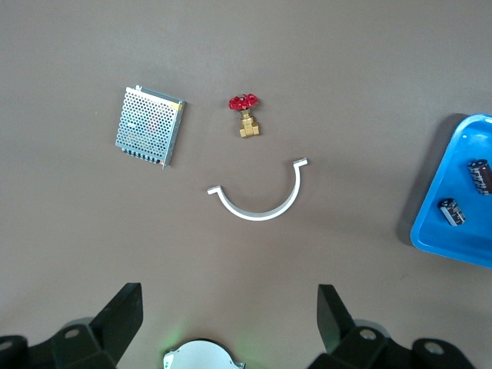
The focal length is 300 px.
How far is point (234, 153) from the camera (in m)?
0.579
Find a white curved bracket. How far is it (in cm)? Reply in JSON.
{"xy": [248, 215], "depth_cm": 59.1}
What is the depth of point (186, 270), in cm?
65.3
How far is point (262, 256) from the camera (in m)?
0.630
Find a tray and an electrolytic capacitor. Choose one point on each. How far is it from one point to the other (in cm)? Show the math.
Tray: at (465, 242), depth: about 58.9 cm
Electrolytic capacitor: at (455, 217), depth: about 55.4 cm
Gap across the image: about 7.0 cm
Depth gap = 58.9 - 55.4 = 3.5 cm
Distance = sqrt(gap across the image^2 + depth gap^2) = sqrt(7.0^2 + 3.5^2) = 7.8 cm
